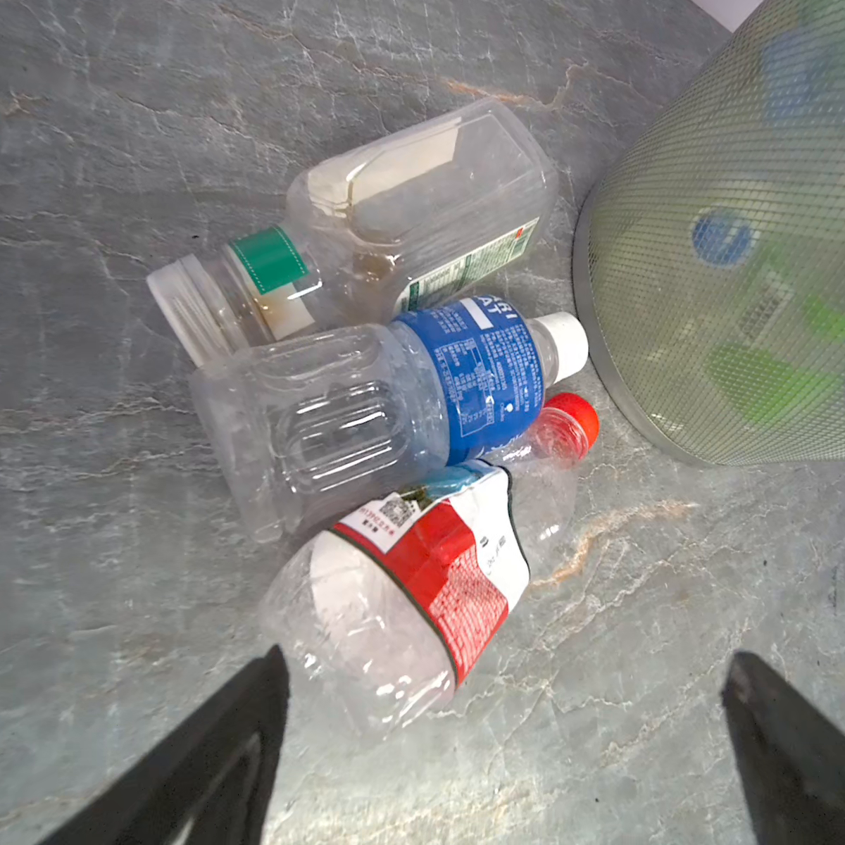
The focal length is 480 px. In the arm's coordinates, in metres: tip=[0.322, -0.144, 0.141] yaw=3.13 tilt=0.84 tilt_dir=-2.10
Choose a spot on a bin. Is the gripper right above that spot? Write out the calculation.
Bin: pixel (835, 255)
Where the gripper would land: (405, 644)
Gap right in the picture ≈ 0.133 m
Gap up in the picture ≈ 0.119 m
Picture right, in the arm's axes = (cos(yaw), sin(yaw)) = (cos(3.13), sin(3.13)) = (-1.000, 0.012)
Picture up, in the arm's axes = (-sin(yaw), cos(yaw)) = (-0.012, -1.000)
Move = gap right × picture right + gap up × picture up = 0.133 × (-1.000, 0.012) + 0.119 × (-0.012, -1.000) = (-0.134, -0.117) m
Target = tip + move = (0.322, -0.144) + (-0.134, -0.117) = (0.188, -0.261) m
Distance to move = √((-0.134)² + (-0.117)²) = 0.178 m
Lined up (within 0.02 m)? 0.178 ≥ 0.02, so no
